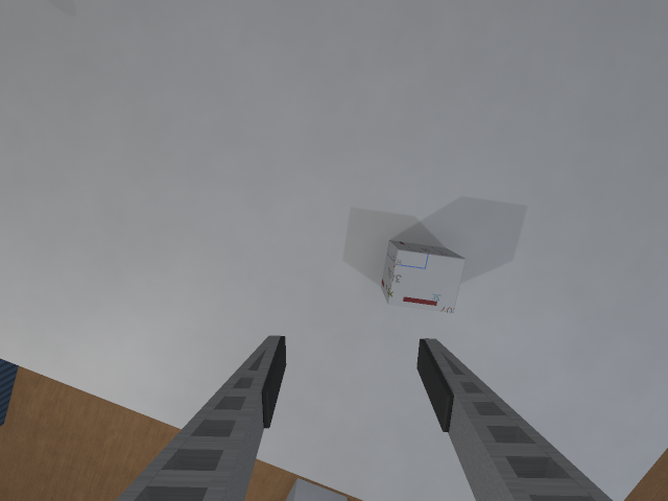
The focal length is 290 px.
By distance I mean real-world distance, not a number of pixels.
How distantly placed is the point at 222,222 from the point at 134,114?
168mm

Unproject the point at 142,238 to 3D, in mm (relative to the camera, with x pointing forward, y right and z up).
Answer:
(395, -259, 16)

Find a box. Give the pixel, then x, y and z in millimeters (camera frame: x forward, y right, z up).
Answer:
[422,277], at (332, 100, -30)

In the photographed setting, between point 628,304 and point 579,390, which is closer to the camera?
point 628,304

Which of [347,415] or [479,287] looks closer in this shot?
[479,287]

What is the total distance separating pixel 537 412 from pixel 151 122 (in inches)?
26.32

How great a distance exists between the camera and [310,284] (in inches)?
15.87

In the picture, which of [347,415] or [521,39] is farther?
[347,415]

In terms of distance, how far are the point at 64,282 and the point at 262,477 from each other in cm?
124.3

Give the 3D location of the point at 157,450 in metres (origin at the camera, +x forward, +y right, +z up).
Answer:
(1.226, -0.742, -0.839)

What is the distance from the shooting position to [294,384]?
1.427ft

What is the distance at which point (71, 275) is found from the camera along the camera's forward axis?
0.41m

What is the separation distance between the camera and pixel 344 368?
1.404ft

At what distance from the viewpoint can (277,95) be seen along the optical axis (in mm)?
355

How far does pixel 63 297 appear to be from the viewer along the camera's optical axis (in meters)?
0.41

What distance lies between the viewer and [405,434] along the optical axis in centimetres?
44.8

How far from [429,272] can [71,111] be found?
0.48 metres

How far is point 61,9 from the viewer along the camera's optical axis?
342 mm
